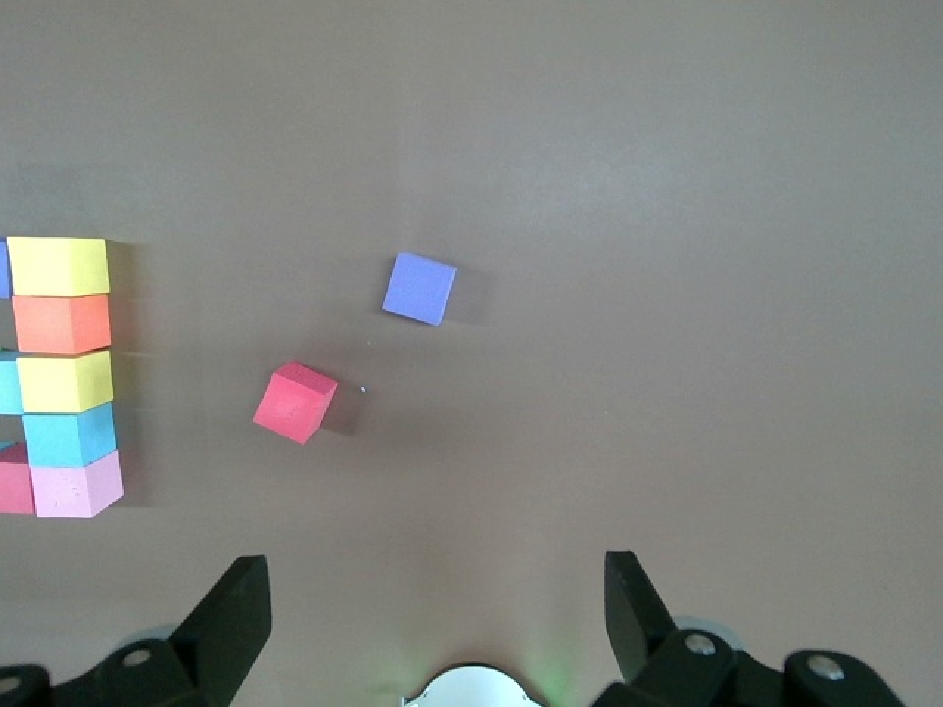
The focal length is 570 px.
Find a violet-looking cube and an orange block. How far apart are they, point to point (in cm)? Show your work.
Violet-looking cube: pixel (420, 283), depth: about 57.9 cm
Orange block: pixel (53, 324), depth: about 59.4 cm
Difference across the image: about 39.0 cm
Depth difference = 59.4 - 57.9 = 1.5 cm
Distance = sqrt(difference across the image^2 + depth difference^2) = sqrt(39.0^2 + 1.5^2) = 39.0 cm
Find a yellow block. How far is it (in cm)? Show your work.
Pixel: (50, 265)
Edge pixels: (58, 237), (58, 295)
Apparent size = 295 - 237 = 58 px
Real size: about 5.9 cm
Distance from the camera = focal length * real size / apparent size = 570 * 5.9 / 58 = 58.0 cm
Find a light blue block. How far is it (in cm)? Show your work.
Pixel: (61, 441)
Edge pixels: (67, 414), (74, 465)
Apparent size = sqrt((74 - 67)^2 + (465 - 414)^2) = 51 px
Real size: about 5.7 cm
Distance from the camera = focal length * real size / apparent size = 570 * 5.7 / 51 = 63.7 cm
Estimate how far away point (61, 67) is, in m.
0.60
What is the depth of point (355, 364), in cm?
65.5
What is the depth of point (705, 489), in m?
0.67
